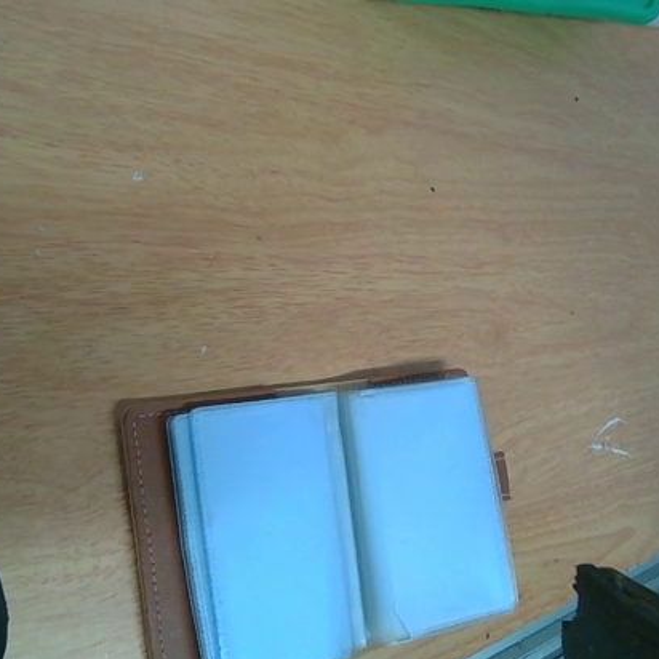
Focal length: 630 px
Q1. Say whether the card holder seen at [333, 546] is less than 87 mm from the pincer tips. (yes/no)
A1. No

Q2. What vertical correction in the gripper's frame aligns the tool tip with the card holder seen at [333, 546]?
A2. Down 79 mm

